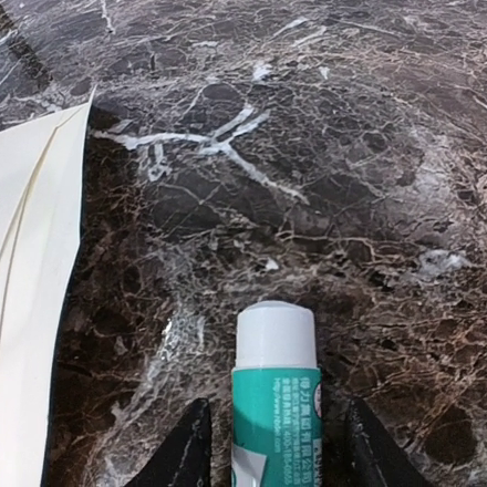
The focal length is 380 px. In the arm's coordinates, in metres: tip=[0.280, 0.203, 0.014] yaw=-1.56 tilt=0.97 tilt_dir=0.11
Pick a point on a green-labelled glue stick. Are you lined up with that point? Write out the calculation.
Green-labelled glue stick: at (276, 375)
Going straight down, the gripper lands at: (277, 415)
Gap right in the picture ~ 0.001 m
Gap up in the picture ~ 0.009 m
Picture right, in the arm's axes = (cos(yaw), sin(yaw)) = (cos(-1.56), sin(-1.56)) = (0.011, -1.000)
Picture up, in the arm's axes = (-sin(yaw), cos(yaw)) = (1.000, 0.011)
Move = gap right * picture right + gap up * picture up = 0.001 * (0.011, -1.000) + 0.009 * (1.000, 0.011) = (0.009, -0.001) m
New position = tip + move = (0.280, 0.203) + (0.009, -0.001) = (0.289, 0.202) m
Distance to move = sqrt(0.009**2 + (-0.001)**2) = 0.009 m
Lined up (within 0.02 m)? 0.009 < 0.02, so yes
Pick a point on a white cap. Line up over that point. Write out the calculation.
White cap: at (276, 331)
Going straight down, the gripper lands at: (277, 415)
Gap right in the picture ~ 0.001 m
Gap up in the picture ~ 0.021 m
Picture right, in the arm's axes = (cos(yaw), sin(yaw)) = (cos(-1.56), sin(-1.56)) = (0.011, -1.000)
Picture up, in the arm's axes = (-sin(yaw), cos(yaw)) = (1.000, 0.011)
Move = gap right * picture right + gap up * picture up = 0.001 * (0.011, -1.000) + 0.021 * (1.000, 0.011) = (0.021, -0.001) m
New position = tip + move = (0.280, 0.203) + (0.021, -0.001) = (0.301, 0.202) m
Distance to move = sqrt(0.021**2 + (-0.001)**2) = 0.021 m
Lined up before moving (within 0.02 m)? 0.021 >= 0.02, so no
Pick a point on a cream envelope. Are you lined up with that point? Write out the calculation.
Cream envelope: at (7, 226)
Going straight down, the gripper lands at: (277, 415)
Gap right in the picture ~ -0.137 m
Gap up in the picture ~ 0.074 m
Picture right, in the arm's axes = (cos(yaw), sin(yaw)) = (cos(-1.56), sin(-1.56)) = (0.011, -1.000)
Picture up, in the arm's axes = (-sin(yaw), cos(yaw)) = (1.000, 0.011)
Move = gap right * picture right + gap up * picture up = -0.137 * (0.011, -1.000) + 0.074 * (1.000, 0.011) = (0.072, 0.138) m
New position = tip + move = (0.280, 0.203) + (0.072, 0.138) = (0.352, 0.341) m
Distance to move = sqrt(0.072**2 + 0.138**2) = 0.156 m
Lined up (within 0.02 m)? 0.156 >= 0.02, so no
